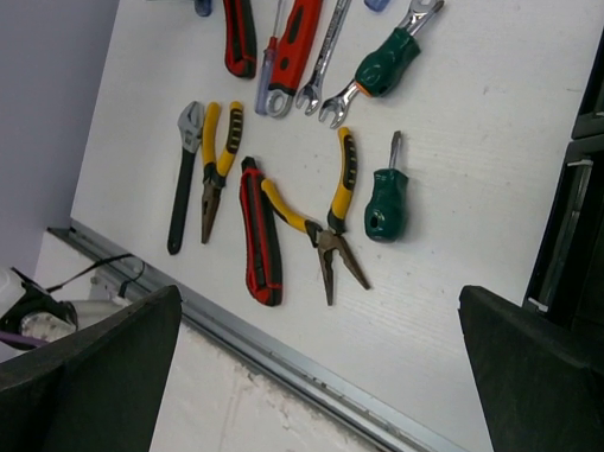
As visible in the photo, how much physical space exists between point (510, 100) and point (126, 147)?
0.539 metres

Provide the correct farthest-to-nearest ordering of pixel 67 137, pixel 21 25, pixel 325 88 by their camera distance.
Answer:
pixel 67 137
pixel 21 25
pixel 325 88

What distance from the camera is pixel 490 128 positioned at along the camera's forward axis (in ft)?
1.144

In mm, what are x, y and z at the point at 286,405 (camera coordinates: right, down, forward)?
(-14, 170, 443)

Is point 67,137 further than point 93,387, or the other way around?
point 67,137

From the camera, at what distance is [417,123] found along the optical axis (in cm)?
38.9

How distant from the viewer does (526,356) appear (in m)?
0.098

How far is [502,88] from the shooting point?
1.133 ft

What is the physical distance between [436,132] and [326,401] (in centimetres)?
25.5

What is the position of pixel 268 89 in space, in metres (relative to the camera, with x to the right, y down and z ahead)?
(-0.035, -0.144, 0.494)

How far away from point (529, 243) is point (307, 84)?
0.863 ft

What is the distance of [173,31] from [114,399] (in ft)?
2.064

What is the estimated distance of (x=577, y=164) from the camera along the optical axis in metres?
0.271

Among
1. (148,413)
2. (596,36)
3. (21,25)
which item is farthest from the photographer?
(21,25)

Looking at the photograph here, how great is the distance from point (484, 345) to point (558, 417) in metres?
0.039

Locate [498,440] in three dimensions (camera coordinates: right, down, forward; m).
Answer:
(0.050, 0.054, 0.115)

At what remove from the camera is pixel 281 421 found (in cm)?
44.5

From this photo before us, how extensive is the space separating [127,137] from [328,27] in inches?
14.47

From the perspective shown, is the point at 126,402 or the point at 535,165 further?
the point at 535,165

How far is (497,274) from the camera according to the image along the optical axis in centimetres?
33.5

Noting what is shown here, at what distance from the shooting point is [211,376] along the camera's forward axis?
51.4 centimetres

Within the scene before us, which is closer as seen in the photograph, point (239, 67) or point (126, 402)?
point (126, 402)

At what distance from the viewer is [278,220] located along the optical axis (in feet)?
1.576
